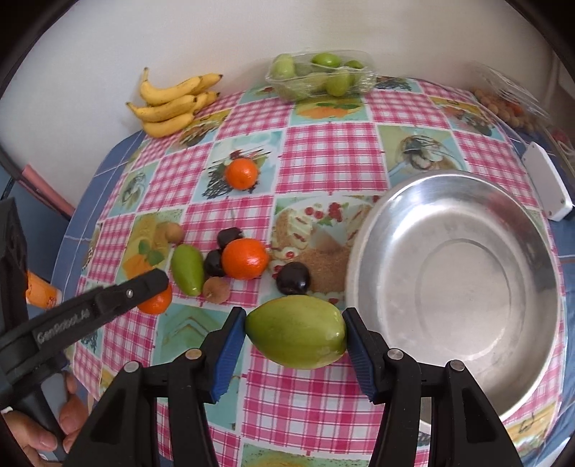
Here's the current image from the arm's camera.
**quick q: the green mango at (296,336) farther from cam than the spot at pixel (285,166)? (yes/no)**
no

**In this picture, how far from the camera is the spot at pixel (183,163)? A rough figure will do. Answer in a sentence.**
The camera is 317 mm from the spot at pixel (183,163).

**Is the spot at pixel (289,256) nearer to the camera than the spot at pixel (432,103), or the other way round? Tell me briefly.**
Looks like the spot at pixel (289,256).

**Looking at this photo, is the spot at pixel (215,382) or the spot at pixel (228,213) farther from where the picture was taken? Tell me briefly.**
The spot at pixel (228,213).

